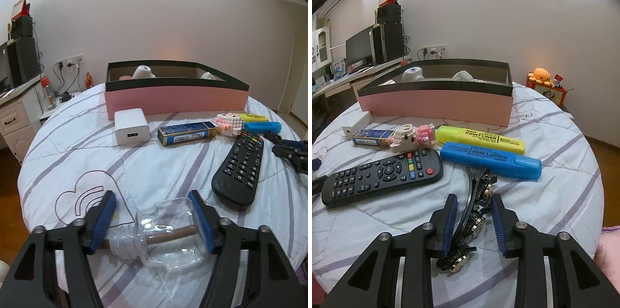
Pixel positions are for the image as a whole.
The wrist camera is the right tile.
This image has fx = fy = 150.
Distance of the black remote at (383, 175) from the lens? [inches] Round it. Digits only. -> 5
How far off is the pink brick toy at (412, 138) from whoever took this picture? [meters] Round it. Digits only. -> 0.15
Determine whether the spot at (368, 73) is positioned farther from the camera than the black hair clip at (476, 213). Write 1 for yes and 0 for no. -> 1
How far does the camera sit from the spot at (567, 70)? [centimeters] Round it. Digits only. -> 93
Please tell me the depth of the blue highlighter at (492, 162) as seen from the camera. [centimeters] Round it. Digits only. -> 13
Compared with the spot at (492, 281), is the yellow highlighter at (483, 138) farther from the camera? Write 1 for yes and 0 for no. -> 1
